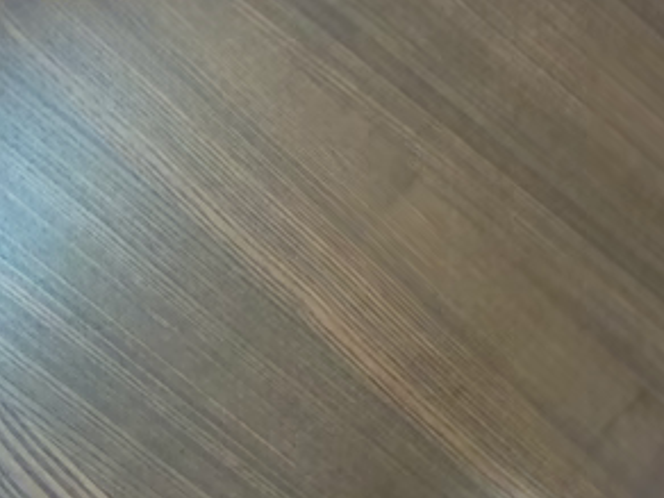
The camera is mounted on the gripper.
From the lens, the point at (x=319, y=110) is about 0.389 m away.
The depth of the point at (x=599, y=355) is 0.393 m.
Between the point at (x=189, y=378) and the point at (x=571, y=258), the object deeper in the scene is the point at (x=571, y=258).
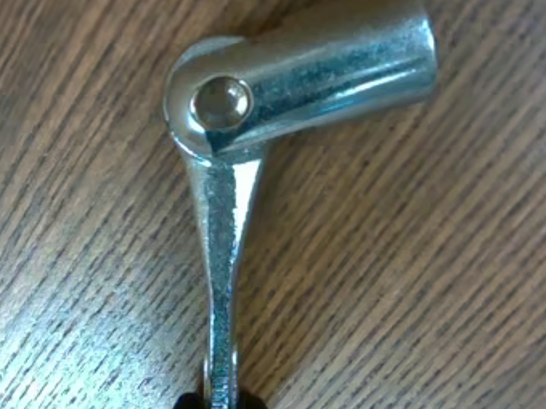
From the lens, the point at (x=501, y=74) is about 0.082 m away.
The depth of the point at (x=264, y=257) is 0.090 m.
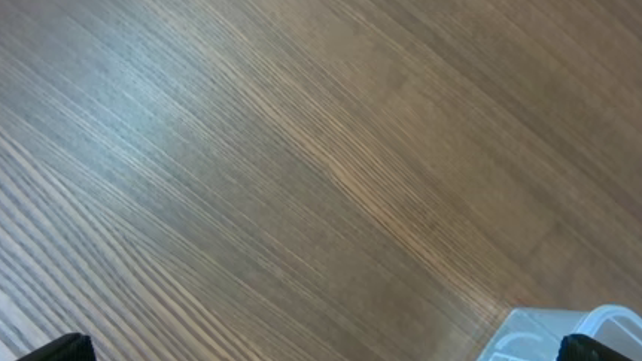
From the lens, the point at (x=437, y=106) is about 0.371 m away.
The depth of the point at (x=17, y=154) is 0.312 m.
